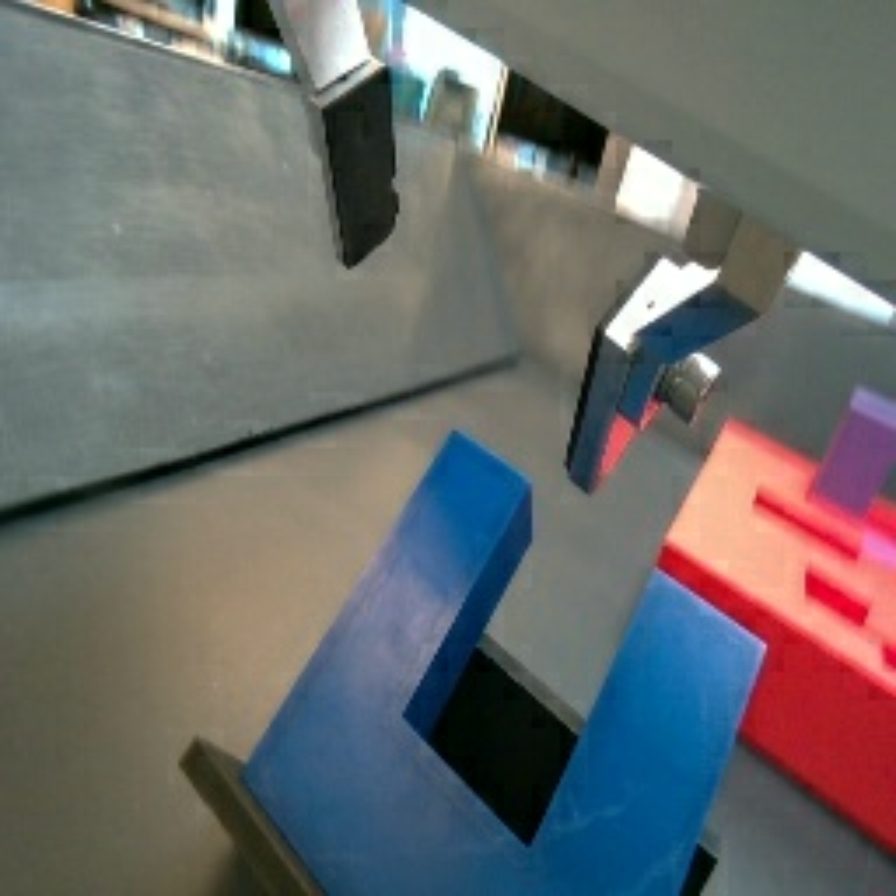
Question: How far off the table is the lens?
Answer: 162 millimetres

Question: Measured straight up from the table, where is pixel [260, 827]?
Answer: 38 millimetres

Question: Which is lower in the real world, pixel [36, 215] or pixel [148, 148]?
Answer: Pixel [36, 215]

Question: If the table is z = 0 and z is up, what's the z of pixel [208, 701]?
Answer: 0 millimetres

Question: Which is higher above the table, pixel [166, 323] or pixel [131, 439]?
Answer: Pixel [166, 323]

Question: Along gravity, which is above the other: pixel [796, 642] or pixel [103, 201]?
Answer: Pixel [103, 201]

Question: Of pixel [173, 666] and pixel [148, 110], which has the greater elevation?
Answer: Pixel [148, 110]

